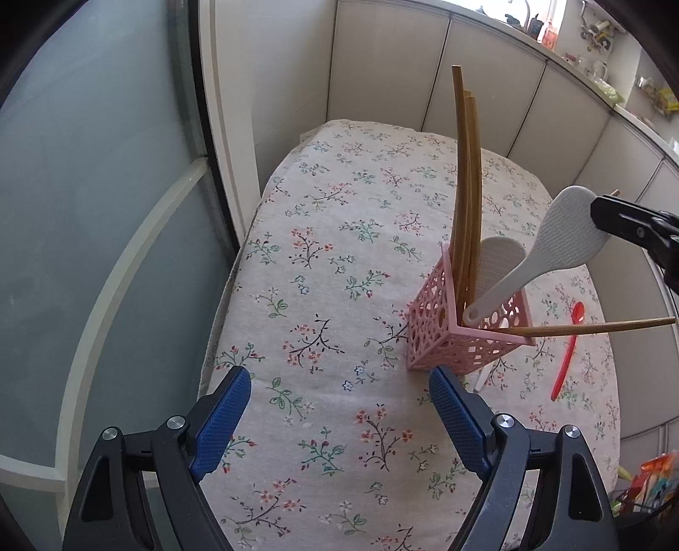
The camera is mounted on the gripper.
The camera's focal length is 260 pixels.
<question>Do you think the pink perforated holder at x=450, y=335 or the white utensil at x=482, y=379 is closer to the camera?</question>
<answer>The pink perforated holder at x=450, y=335 and the white utensil at x=482, y=379 differ in depth, and the closer of them is the pink perforated holder.</answer>
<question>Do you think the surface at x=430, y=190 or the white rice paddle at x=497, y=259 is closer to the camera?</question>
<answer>The surface at x=430, y=190 and the white rice paddle at x=497, y=259 differ in depth, and the closer of them is the white rice paddle at x=497, y=259.</answer>
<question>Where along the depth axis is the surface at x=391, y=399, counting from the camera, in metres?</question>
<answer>Along the camera's viewing axis, the surface at x=391, y=399 is 0.223 metres out.</answer>
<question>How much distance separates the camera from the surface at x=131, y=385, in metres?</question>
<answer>From the lens, the surface at x=131, y=385 is about 0.140 metres away.</answer>
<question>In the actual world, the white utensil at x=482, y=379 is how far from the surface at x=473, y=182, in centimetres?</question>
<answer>In the real scene, the white utensil at x=482, y=379 and the surface at x=473, y=182 are separated by 19.5 centimetres, point to point.</answer>
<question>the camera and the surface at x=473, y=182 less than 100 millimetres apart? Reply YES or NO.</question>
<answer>NO</answer>
